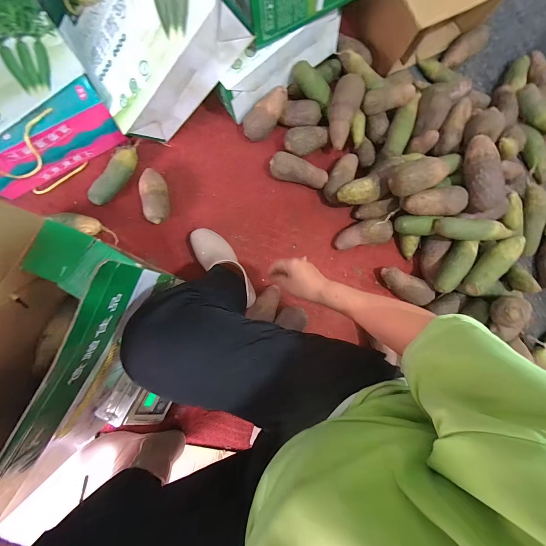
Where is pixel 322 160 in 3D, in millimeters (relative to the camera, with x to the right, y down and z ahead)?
(147, -337, 761)

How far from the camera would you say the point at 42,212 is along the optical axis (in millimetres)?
689

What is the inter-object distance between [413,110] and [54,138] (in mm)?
916

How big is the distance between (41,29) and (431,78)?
3.374 feet

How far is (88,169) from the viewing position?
69.6 centimetres

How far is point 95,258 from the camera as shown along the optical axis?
347 mm

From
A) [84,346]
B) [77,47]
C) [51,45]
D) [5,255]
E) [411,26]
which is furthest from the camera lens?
[411,26]

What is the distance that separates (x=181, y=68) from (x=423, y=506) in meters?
0.75

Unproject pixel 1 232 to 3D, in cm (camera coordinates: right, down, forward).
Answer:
(-30.0, -4.5, 28.1)

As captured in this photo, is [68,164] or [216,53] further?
[68,164]

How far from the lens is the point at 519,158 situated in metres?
0.83

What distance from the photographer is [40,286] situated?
1.199 feet

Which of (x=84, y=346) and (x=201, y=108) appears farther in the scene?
(x=201, y=108)

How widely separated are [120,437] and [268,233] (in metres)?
0.63

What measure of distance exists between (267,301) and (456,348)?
0.47 m

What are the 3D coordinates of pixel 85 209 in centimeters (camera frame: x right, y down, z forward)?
(-49.7, -16.7, 67.5)

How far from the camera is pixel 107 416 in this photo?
0.54 metres

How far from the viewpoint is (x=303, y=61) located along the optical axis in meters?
0.67

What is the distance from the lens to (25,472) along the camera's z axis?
29.0 centimetres

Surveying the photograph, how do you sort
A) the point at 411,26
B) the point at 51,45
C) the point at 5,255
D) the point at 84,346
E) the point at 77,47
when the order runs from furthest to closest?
the point at 411,26, the point at 77,47, the point at 51,45, the point at 5,255, the point at 84,346

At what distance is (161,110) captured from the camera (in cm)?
60.5

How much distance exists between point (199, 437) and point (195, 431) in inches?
0.74

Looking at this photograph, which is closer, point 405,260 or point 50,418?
point 50,418
